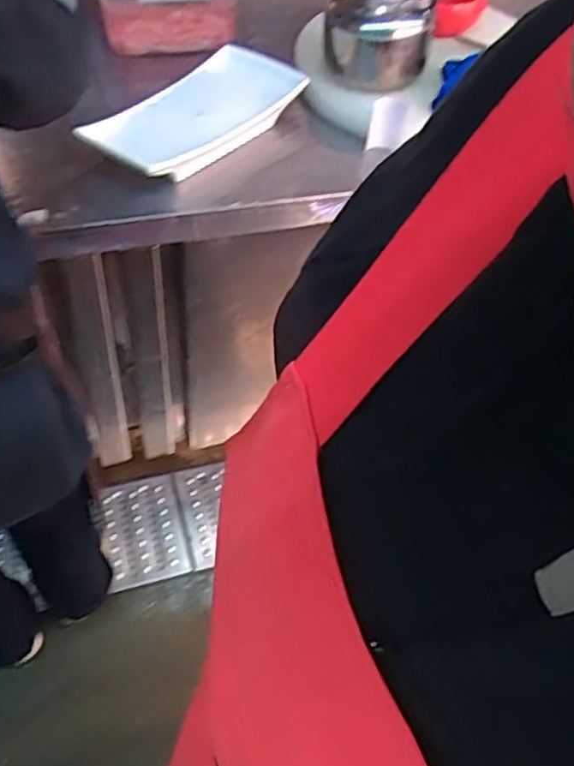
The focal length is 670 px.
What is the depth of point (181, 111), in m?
0.96
